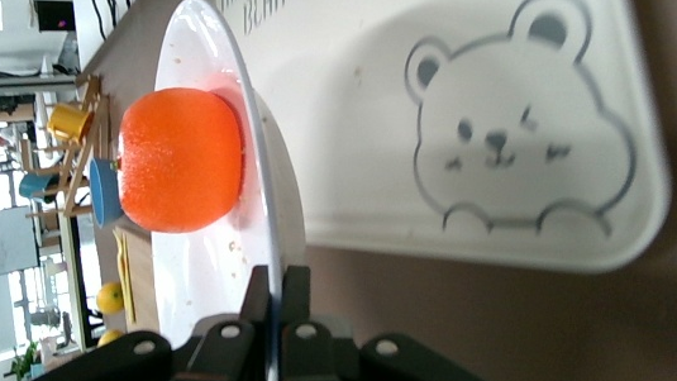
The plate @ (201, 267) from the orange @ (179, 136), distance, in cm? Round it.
~8cm
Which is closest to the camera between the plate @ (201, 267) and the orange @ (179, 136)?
Pretty sure it's the orange.
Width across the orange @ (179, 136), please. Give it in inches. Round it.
roughly 2in
